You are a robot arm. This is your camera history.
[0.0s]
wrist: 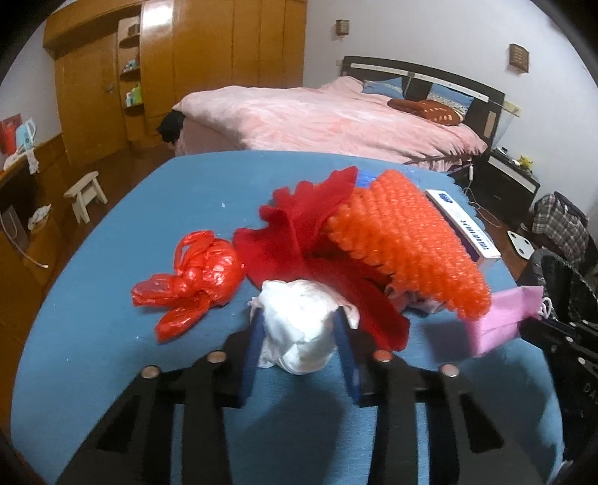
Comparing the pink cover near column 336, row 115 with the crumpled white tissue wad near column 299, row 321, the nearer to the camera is the crumpled white tissue wad.
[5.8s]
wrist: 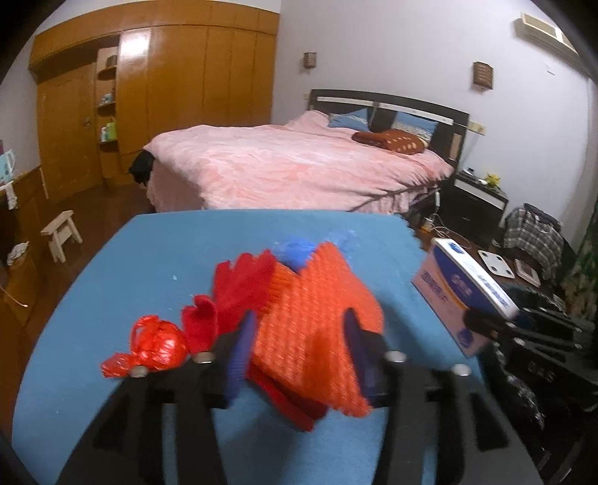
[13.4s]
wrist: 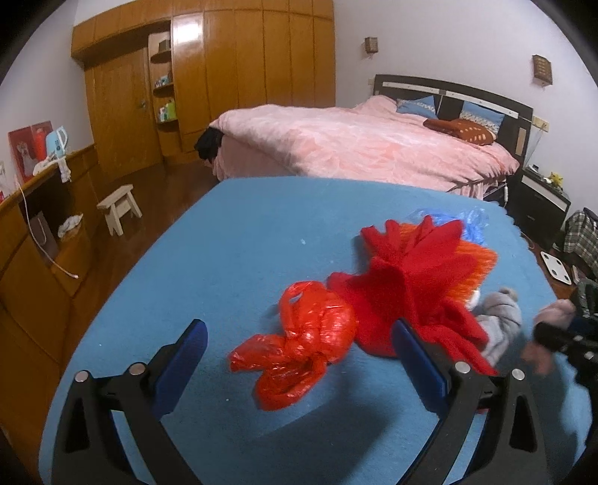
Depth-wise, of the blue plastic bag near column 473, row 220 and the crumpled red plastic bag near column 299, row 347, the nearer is the crumpled red plastic bag.
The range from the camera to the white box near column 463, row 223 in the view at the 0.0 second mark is 172 millimetres.
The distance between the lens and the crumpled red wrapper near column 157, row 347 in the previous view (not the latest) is 155 millimetres.
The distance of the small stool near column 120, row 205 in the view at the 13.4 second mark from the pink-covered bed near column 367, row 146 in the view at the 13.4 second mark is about 1594 millimetres.
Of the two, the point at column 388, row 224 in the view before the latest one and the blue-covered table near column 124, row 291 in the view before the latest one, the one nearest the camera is the blue-covered table near column 124, row 291 in the view before the latest one.
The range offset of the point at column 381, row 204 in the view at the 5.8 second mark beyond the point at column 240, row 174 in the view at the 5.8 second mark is 354 millimetres.
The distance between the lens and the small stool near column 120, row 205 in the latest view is 1227 millimetres.
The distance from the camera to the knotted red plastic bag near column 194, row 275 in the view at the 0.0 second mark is 142 millimetres.
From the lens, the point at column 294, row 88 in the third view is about 2551 millimetres away.
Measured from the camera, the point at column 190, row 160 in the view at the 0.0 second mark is 383 millimetres away.
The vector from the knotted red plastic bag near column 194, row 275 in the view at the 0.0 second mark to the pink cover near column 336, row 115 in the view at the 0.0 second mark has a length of 654 millimetres.
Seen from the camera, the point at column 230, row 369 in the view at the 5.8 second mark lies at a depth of 71 millimetres.
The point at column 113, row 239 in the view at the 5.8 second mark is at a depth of 332 millimetres.
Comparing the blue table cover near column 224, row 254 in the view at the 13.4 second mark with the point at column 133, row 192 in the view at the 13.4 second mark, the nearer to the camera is the blue table cover near column 224, row 254 in the view at the 13.4 second mark.
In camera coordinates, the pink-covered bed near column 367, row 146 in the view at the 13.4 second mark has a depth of 558 millimetres.
